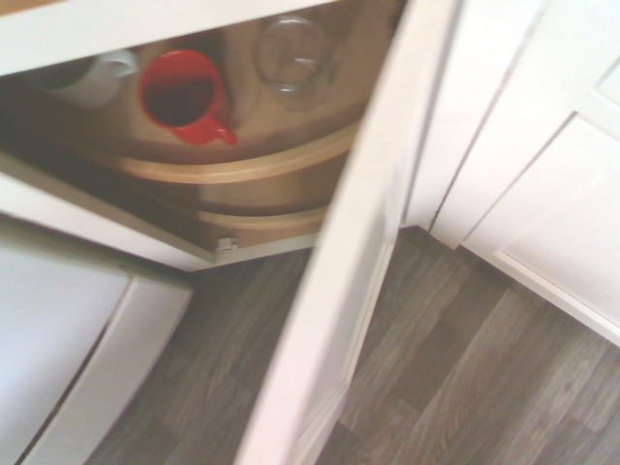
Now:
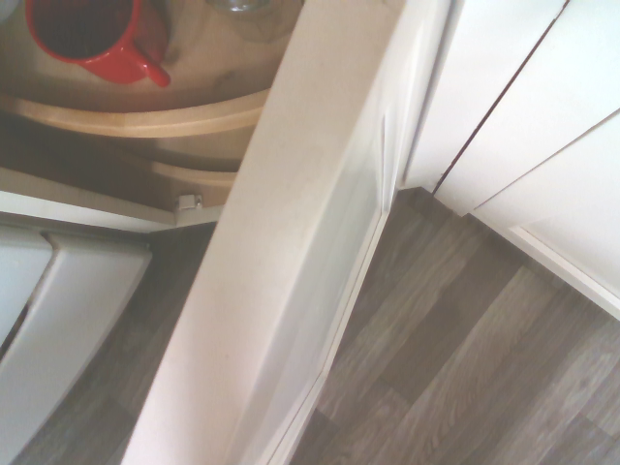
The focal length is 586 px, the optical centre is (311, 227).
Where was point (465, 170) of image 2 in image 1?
[453, 206]
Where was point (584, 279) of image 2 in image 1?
[557, 292]
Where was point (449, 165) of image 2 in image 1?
[440, 202]
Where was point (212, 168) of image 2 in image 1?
[246, 213]
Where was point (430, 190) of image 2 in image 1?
[426, 228]
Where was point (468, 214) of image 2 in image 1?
[459, 246]
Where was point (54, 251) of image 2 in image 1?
[129, 279]
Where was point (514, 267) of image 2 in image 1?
[501, 290]
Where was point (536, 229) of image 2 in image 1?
[514, 251]
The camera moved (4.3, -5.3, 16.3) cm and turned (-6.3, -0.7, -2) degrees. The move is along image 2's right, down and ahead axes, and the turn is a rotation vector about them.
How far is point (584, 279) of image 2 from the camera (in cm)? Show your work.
Same point in image 1: (557, 292)
Lens distortion: small
Without the rotation = (557, 292) rotated by (6.3, 0.7, 2) degrees = (562, 236)
Disparity in y = 236 − 279 = -43 px
Pixels from centre = 236 − 227 = 9 px
Depth = (focal length × move down − pixels from centre × move ahead) / disparity = (586 × (-5.3) − 9 × 16.3) / (-43) = (-3105.8 − 146.7) / (-43) = -3252.5 / (-43) = 75.6 cm
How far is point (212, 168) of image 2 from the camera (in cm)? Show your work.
Same point in image 1: (246, 213)
Lens distortion: small
Without the rotation = (246, 213) rotated by (6.3, 0.7, 2) degrees = (254, 146)
Disparity in x = 254 − 212 = 42 px
Pixels from centre = 254 − 311 = -57 px
Depth = (focal length × move right − pixels from centre × move ahead) / disparity = (586 × 4.3 − (-57) × 16.3) / 42 = (2519.8 − (-929.1)) / 42 = 3448.9 / 42 = 82.1 cm
